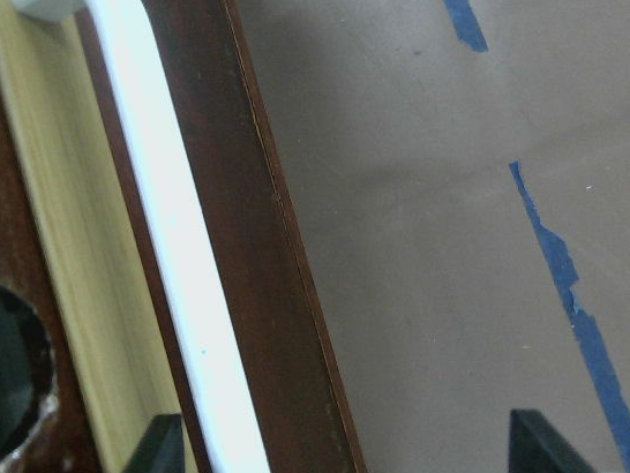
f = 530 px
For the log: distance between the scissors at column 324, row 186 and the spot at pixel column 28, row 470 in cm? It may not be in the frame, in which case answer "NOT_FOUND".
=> NOT_FOUND
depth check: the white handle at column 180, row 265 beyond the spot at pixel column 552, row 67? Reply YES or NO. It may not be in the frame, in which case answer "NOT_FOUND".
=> NO
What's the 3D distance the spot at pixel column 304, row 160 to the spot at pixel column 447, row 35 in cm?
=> 9.3 centimetres
